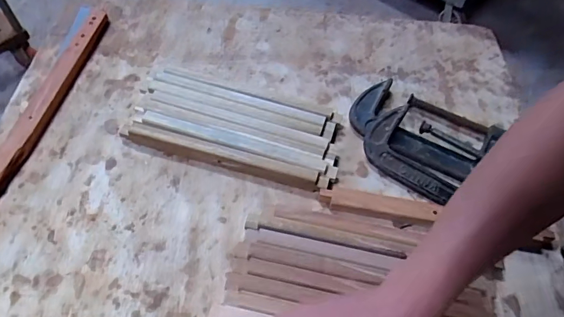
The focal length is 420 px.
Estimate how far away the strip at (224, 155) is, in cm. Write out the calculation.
Edge pixels: (120, 129), (326, 184)
Physical size ~ 30.9 cm
Apparent size = sqrt((326 - 120)**2 + (184 - 129)**2) = 213 px
Distance = focal length * physical size / apparent size = 420 * 30.9 / 213 = 60.9 cm
